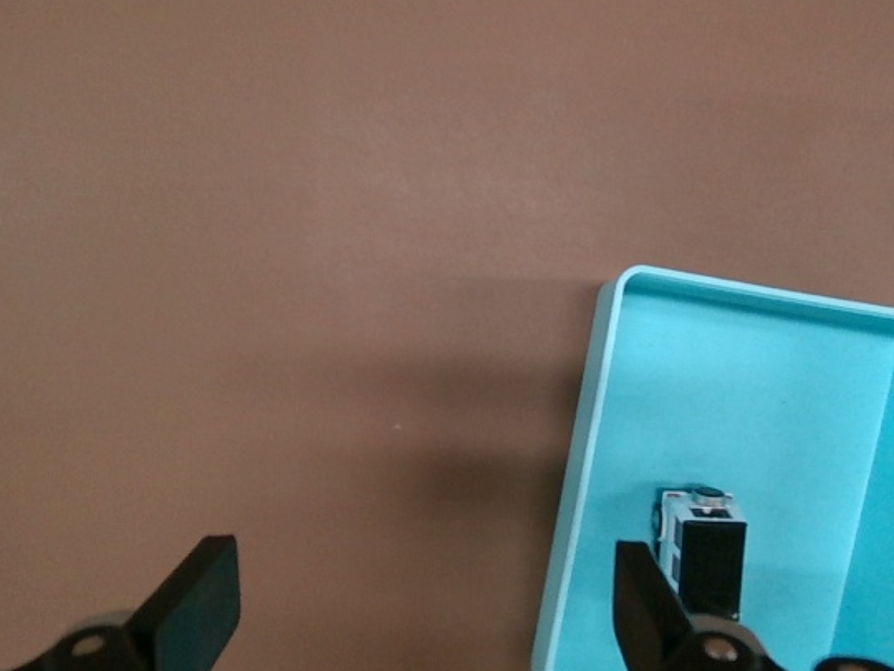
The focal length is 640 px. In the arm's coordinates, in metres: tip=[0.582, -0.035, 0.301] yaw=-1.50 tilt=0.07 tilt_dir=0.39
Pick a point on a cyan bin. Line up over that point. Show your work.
Cyan bin: at (843, 416)
Going straight down, the gripper lands at: (464, 384)
Offset right in the image ≈ 0.278 m
Offset up in the image ≈ -0.026 m
Image right, in the arm's axes = (cos(yaw), sin(yaw)) = (cos(-1.50), sin(-1.50)) = (0.071, -0.997)
Image up, in the arm's axes = (-sin(yaw), cos(yaw)) = (0.997, 0.071)
Move = offset right · image right + offset up · image up = 0.278 · (0.071, -0.997) + (-0.026) · (0.997, 0.071) = (-0.006, -0.279) m
Goal = tip + move = (0.582, -0.035) + (-0.006, -0.279) = (0.576, -0.314) m
Length of the move = √((-0.006)² + (-0.279)²) = 0.279 m
Lined up before moving (within 0.02 m)? 0.279 ≥ 0.02, so no
